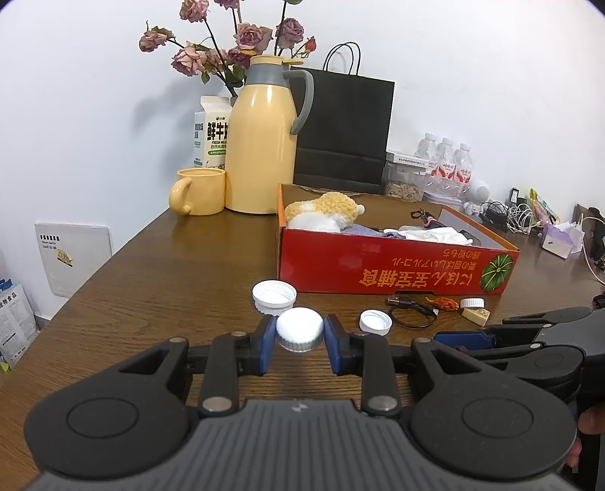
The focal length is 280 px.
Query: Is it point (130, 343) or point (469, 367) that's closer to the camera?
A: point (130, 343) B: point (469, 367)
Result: B
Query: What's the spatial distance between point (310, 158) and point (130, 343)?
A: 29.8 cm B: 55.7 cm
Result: B
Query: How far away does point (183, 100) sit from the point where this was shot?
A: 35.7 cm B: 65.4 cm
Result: B
